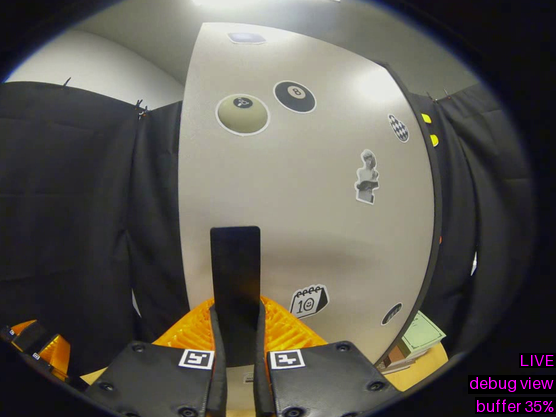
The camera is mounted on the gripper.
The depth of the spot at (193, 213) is 5.8 inches.
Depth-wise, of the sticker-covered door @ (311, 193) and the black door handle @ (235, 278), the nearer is the black door handle.
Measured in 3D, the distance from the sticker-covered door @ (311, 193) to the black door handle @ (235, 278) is 4.3 inches.
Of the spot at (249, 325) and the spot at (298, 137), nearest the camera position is the spot at (249, 325).
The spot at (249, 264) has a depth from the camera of 4.9 inches.
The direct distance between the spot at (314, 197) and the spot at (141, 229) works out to 24.9 inches.
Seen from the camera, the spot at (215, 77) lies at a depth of 6.4 inches.
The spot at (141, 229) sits 21.5 inches from the camera.
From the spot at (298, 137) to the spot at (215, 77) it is 4.9 inches.
